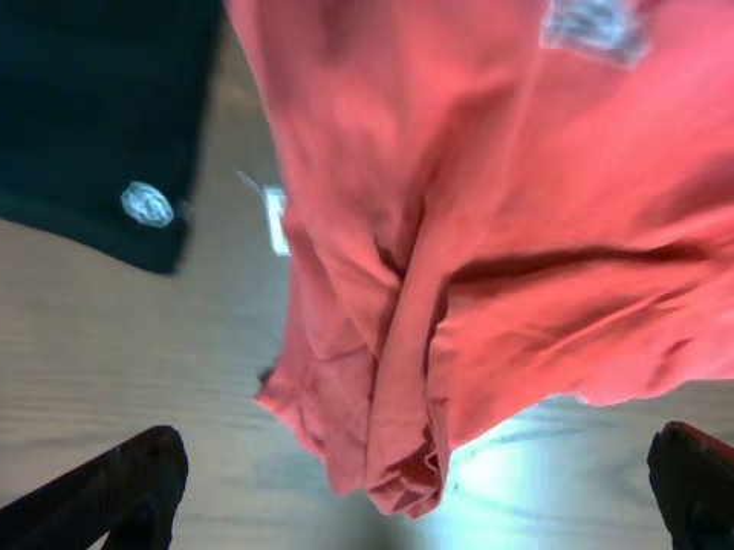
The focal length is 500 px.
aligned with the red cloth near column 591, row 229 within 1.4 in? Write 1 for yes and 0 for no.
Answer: 0
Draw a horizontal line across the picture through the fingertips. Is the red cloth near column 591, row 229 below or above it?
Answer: Above.
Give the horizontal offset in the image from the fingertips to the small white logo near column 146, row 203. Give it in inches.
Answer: Left 5.1 in.
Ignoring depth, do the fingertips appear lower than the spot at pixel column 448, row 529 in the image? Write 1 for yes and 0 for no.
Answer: 0.
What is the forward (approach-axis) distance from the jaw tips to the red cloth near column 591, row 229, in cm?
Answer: Approx. 14.2 cm.
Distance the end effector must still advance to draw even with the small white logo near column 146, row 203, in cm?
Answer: Approx. 15.5 cm.
